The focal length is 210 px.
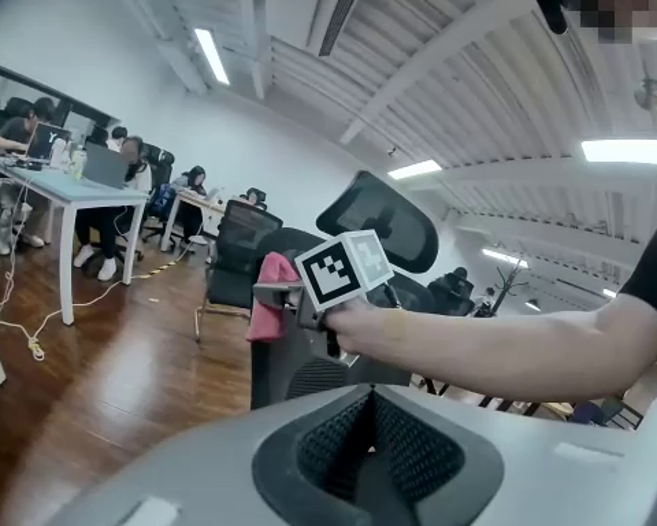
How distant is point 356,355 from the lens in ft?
0.735

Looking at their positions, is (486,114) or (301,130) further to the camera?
(301,130)

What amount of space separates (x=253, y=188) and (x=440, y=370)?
12.597 feet

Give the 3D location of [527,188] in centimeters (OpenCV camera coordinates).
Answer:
(267.9, -115.1, 202.1)

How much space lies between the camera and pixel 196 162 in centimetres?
319.6

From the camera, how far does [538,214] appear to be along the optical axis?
228.9 cm

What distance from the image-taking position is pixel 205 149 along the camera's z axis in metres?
3.193

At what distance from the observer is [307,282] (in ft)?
0.729

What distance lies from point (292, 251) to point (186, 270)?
7.910 feet

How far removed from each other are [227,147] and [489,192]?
4443 millimetres

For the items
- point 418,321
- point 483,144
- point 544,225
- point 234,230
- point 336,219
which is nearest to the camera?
point 418,321

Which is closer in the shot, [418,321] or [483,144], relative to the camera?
[418,321]

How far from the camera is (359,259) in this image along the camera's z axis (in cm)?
20.3

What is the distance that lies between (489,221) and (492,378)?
4.575 meters

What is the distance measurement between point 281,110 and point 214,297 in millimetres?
3556

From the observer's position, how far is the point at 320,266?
0.215m

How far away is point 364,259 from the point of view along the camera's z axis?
0.686 feet

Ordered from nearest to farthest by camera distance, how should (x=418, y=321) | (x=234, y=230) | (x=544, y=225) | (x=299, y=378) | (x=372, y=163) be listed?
(x=418, y=321) → (x=299, y=378) → (x=234, y=230) → (x=544, y=225) → (x=372, y=163)

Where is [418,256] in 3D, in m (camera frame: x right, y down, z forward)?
(0.237, -0.020, 0.518)

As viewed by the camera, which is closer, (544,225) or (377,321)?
(377,321)

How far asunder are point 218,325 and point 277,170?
283.9cm

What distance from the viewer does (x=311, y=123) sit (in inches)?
135.05

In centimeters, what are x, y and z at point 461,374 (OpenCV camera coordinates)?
(12.6, 10.7, 15.4)
